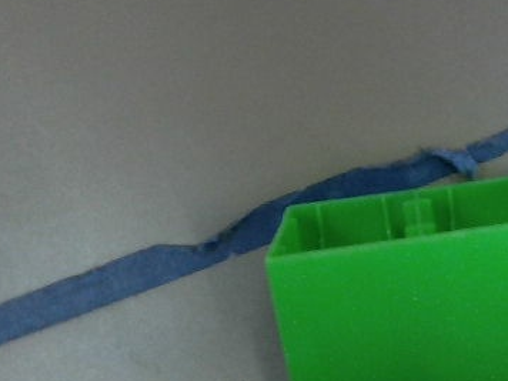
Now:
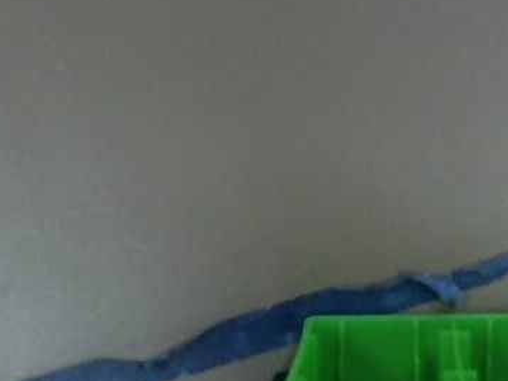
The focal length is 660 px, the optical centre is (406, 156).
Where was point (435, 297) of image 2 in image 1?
[454, 170]
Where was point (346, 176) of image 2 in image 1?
[363, 63]
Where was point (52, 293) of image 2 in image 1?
[109, 188]
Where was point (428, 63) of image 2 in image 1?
out of view
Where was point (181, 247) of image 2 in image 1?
[220, 139]
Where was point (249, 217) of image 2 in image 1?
[278, 107]
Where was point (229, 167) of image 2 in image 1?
[256, 62]
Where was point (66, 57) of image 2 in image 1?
out of view
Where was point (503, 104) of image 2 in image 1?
out of view
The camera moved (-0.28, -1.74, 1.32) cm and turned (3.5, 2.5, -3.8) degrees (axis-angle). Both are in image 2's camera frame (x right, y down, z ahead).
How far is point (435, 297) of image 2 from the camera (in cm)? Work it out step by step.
In image 1: (454, 170)
Lens distortion: small
Corrected for the turn = (454, 170) rotated by (-3.5, -2.5, 3.8) degrees = (423, 213)
Shift in y = 213 - 297 = -84 px
Pixels from centre = 213 - 156 = 57 px
Depth = (focal length × move down - pixels from centre × move ahead) / shift = (660 × (-1.74) - 57 × 1.32) / (-84) = (-1148.4 - 75.24) / (-84) = -1223.64 / (-84) = 14.6 cm
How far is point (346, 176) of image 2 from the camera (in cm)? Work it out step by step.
In image 1: (363, 63)
Lens distortion: small
Corrected for the turn = (363, 63) rotated by (-3.5, -2.5, 3.8) degrees = (339, 100)
Shift in y = 100 - 176 = -76 px
Pixels from centre = 100 - 156 = -56 px
Depth = (focal length × move down - pixels from centre × move ahead) / shift = (660 × (-1.74) - (-56) × 1.32) / (-76) = (-1148.4 - (-73.92)) / (-76) = -1074.48 / (-76) = 14.1 cm
